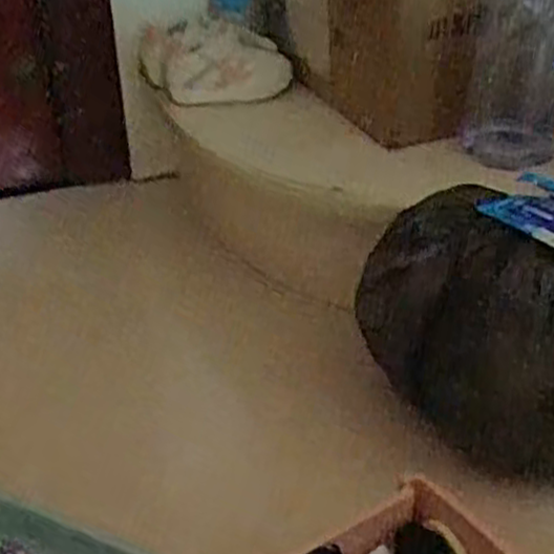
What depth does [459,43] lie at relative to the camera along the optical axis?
0.73 metres

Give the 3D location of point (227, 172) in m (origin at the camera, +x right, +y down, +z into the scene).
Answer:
(-0.051, -0.107, 0.837)

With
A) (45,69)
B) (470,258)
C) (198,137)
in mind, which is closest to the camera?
(470,258)

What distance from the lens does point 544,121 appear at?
0.79 meters

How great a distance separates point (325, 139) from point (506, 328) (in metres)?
0.33

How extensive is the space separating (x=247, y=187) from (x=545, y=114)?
11.77 inches

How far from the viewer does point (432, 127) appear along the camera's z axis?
85.7 cm

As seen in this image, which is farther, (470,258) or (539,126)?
(539,126)

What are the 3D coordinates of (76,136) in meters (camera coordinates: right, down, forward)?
(-0.258, -0.180, 1.056)

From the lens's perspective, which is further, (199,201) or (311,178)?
(199,201)

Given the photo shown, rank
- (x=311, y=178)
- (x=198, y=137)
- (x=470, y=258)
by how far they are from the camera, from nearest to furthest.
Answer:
(x=470, y=258) → (x=311, y=178) → (x=198, y=137)

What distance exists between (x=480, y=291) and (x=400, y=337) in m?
0.09

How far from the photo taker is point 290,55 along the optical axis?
94.0cm

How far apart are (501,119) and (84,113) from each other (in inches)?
20.42

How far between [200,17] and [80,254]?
299 millimetres

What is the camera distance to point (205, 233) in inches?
35.01

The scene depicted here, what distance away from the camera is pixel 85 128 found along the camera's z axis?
1.04 metres

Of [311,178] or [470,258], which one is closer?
[470,258]

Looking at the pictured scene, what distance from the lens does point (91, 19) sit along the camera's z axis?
957 mm

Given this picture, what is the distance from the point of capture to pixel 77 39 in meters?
0.97

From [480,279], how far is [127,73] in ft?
1.85

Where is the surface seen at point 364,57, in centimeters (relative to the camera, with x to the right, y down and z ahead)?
(9.1, -22.8, 84.1)

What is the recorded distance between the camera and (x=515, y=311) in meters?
0.56
